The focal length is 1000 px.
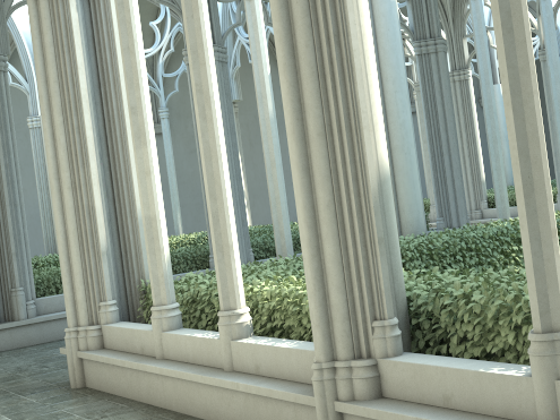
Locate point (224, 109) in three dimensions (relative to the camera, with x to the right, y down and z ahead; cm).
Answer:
(-87, -159, 1591)

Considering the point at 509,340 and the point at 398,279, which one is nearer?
the point at 509,340

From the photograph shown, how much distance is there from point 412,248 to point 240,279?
11.7 feet

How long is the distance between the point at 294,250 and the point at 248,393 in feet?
33.3

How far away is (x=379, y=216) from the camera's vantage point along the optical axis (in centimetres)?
589

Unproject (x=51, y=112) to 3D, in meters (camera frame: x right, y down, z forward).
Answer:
(-2.22, -0.96, 9.99)

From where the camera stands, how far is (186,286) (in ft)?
29.9

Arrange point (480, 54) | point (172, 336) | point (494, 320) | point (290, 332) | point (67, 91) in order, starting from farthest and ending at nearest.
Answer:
point (480, 54)
point (67, 91)
point (172, 336)
point (290, 332)
point (494, 320)

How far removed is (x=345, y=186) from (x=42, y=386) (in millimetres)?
5594

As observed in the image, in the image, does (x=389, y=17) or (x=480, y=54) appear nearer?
(x=389, y=17)

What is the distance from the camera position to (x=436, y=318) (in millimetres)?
6220

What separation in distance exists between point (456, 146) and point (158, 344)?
35.3 ft

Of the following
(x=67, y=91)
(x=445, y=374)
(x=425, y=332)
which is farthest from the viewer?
(x=67, y=91)

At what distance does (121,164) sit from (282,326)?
295 cm

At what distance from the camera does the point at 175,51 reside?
1168 inches

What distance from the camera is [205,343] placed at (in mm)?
7904

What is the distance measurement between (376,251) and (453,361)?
82 centimetres

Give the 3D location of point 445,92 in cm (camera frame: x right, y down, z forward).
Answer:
(301, -215, 1808)

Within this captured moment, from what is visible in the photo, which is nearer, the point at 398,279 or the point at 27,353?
the point at 398,279

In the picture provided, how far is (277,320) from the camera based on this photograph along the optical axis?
769cm

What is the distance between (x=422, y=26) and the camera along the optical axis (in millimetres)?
18194

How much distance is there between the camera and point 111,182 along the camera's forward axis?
33.4 feet

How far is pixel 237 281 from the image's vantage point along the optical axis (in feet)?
24.8
